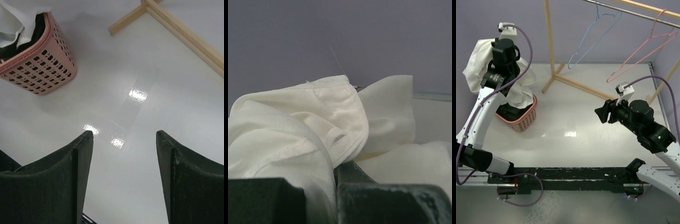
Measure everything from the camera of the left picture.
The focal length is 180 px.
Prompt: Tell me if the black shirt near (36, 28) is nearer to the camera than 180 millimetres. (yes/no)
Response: No

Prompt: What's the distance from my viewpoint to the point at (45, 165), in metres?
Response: 0.081 metres

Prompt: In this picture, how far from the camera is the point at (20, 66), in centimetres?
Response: 42.8 centimetres

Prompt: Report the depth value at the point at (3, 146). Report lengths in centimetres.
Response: 55.4 centimetres

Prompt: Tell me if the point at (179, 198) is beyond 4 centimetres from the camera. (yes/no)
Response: Yes

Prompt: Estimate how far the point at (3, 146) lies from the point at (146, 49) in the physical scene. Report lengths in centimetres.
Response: 49.9 centimetres

